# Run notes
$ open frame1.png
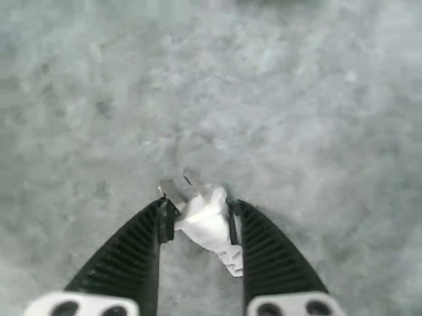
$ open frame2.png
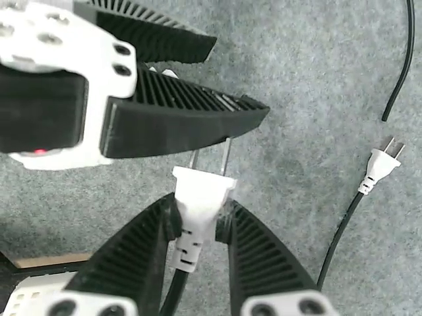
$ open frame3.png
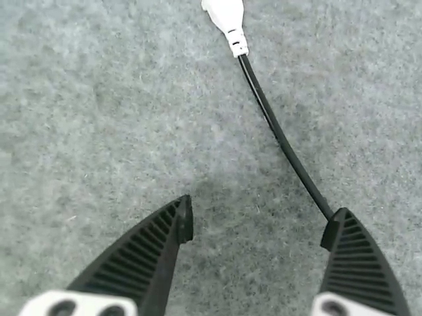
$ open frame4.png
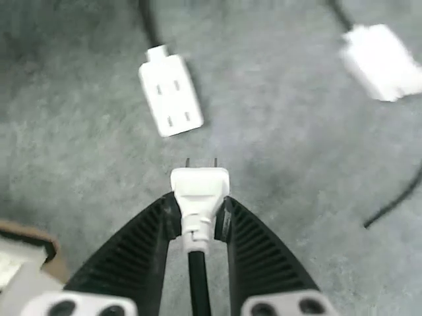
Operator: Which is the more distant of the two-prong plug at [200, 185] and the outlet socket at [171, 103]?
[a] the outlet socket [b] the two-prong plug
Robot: a
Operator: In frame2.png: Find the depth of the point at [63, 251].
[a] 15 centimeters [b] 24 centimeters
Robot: b
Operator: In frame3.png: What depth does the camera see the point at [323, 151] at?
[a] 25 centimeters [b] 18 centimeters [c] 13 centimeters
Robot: b
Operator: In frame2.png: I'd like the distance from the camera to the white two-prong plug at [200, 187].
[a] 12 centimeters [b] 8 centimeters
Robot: a
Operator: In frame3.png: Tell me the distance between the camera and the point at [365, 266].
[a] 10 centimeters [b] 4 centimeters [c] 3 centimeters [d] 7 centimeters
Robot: a
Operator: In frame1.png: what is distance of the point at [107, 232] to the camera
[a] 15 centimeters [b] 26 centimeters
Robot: a
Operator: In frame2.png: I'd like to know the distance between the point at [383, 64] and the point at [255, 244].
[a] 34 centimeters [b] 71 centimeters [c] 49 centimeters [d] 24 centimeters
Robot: d
